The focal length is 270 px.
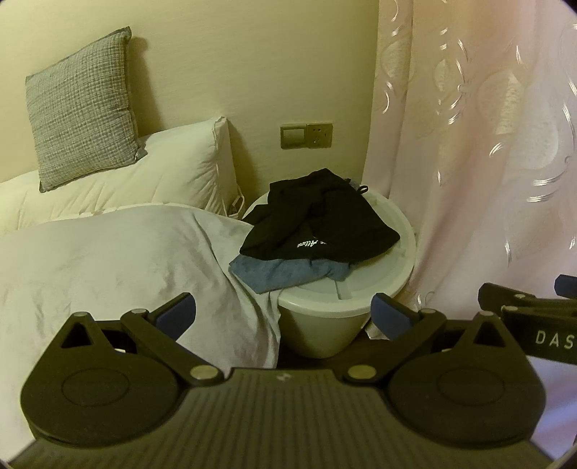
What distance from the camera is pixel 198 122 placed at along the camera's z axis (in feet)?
2.301

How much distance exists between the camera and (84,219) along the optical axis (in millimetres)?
569

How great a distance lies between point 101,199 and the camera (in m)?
0.622

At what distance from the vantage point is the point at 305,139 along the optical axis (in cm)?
83.3

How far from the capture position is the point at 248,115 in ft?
2.428

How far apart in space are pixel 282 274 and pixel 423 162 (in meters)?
0.429

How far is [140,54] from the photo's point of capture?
533 mm

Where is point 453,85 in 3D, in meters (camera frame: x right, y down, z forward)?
(0.309, -0.275, 0.368)

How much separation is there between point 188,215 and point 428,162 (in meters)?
0.599

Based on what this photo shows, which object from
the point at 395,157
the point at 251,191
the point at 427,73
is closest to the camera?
the point at 427,73

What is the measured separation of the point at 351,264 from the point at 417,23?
0.575 metres

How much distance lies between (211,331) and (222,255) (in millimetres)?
181

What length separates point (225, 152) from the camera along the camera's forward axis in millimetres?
741

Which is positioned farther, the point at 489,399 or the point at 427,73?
the point at 427,73

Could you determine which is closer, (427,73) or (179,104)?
(427,73)

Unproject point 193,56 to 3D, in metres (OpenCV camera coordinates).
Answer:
(-0.241, -0.481, 0.581)

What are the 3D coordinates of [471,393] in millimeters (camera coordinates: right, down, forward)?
(45, 37, 45)

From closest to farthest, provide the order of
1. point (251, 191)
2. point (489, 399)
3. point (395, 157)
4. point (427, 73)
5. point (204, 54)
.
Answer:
point (489, 399) < point (427, 73) < point (204, 54) < point (395, 157) < point (251, 191)

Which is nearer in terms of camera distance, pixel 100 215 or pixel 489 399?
pixel 489 399

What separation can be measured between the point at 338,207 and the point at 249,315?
1.100ft

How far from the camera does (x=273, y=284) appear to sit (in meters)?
0.566

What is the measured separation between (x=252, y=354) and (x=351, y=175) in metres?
0.709

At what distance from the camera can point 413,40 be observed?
17.22 inches
